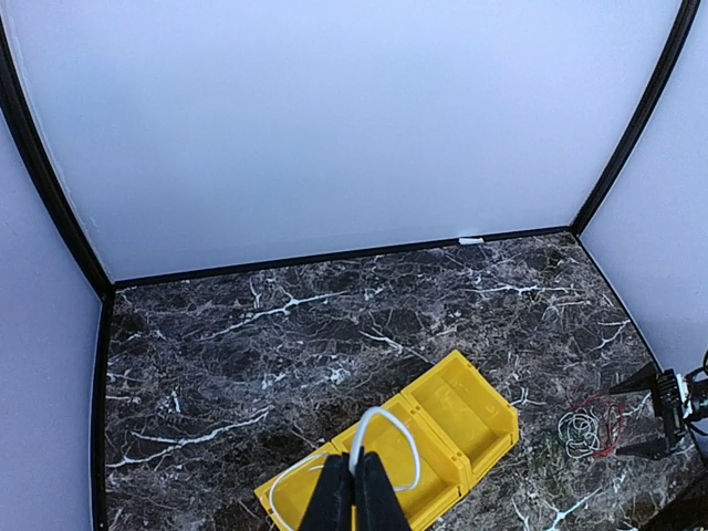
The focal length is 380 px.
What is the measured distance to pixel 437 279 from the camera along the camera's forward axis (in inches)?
29.75

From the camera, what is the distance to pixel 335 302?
2.286 ft

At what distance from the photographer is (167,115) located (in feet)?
1.574

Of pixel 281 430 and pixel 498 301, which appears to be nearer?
pixel 281 430

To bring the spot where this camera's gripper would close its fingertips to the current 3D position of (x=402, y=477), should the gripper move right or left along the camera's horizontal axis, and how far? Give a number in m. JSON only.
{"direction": "right", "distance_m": 0.082}

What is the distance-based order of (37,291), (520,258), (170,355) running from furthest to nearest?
(520,258), (170,355), (37,291)

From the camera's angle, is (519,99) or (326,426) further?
(519,99)

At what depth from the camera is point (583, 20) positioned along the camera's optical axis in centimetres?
47.9

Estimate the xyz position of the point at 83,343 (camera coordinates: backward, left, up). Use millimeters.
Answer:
(-572, 478, -140)

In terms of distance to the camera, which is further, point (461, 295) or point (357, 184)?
point (461, 295)

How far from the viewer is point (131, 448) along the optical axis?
1.577ft

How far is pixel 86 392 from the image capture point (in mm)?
537

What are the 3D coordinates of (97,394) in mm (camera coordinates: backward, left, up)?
(-542, 432, -223)

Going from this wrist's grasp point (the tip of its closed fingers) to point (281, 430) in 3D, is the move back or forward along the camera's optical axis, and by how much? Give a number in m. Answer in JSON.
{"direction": "forward", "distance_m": 0.442}

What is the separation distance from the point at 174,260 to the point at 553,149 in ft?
2.707

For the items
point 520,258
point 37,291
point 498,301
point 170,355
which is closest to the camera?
point 37,291

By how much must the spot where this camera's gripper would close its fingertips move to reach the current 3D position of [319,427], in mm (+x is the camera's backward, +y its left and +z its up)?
(-452, 42, -191)

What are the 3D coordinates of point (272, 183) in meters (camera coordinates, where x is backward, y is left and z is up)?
(-0.625, 0.122, 0.142)

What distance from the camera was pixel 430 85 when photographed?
548 mm

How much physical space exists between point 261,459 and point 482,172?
0.661m

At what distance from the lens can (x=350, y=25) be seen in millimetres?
448

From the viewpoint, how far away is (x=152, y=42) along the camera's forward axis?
39.2 cm

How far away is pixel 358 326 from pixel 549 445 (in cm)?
40.3

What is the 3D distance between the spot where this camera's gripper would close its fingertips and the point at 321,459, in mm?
409

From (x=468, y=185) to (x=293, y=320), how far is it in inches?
17.22

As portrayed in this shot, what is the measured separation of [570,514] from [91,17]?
1.007m

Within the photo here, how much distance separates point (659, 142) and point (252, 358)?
991mm
